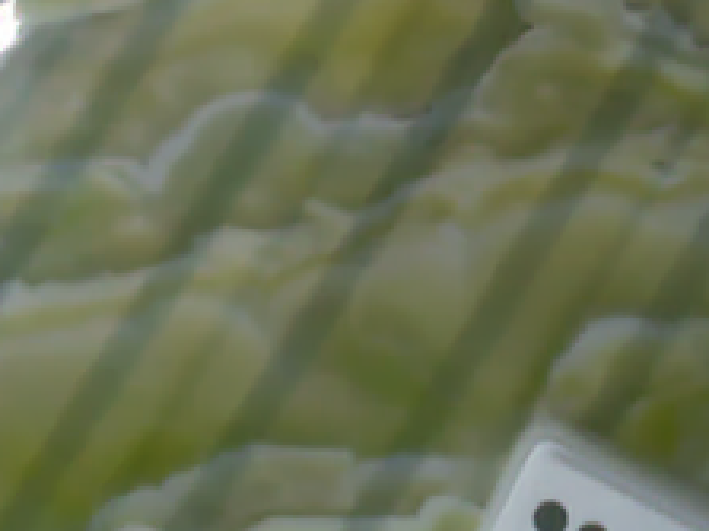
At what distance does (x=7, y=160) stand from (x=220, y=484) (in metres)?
0.10

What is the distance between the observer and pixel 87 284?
39.9 centimetres

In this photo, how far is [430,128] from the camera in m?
0.39

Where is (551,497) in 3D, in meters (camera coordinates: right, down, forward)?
(0.044, 0.052, 0.322)

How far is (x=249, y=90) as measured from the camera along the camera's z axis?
1.292 feet

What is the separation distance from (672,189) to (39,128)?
0.17m

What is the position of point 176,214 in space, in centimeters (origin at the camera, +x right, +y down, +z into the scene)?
(-4.7, -1.4, 39.6)

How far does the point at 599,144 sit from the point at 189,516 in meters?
0.15

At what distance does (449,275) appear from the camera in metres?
0.38

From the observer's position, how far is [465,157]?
384mm

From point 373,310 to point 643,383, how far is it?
7.5cm

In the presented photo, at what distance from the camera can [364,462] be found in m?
0.39

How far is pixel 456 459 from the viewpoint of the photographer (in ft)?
1.25

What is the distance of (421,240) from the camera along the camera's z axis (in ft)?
1.26

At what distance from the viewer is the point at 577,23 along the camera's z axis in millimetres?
380

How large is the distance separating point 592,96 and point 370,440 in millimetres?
109

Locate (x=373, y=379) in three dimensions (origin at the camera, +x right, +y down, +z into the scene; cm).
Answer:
(0.5, 3.0, 38.6)

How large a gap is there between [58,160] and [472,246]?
4.51 inches
